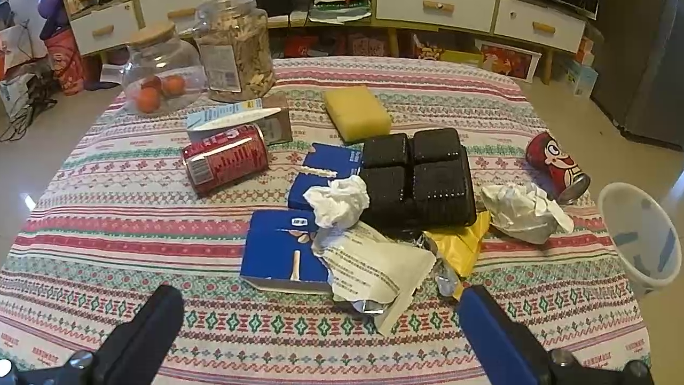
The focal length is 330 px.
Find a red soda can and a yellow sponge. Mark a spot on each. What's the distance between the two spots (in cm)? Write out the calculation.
Red soda can: pixel (217, 159), depth ~ 30.8 cm
Yellow sponge: pixel (359, 116), depth ~ 37.9 cm
Offset across the image ~ 15.8 cm
Depth offset = 37.9 - 30.8 = 7.1 cm
Total distance = sqrt(offset across the image**2 + depth offset**2) = sqrt(15.8**2 + 7.1**2) = 17.3 cm
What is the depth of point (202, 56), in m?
0.41
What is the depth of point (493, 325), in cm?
8.3
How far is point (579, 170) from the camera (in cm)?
27.9
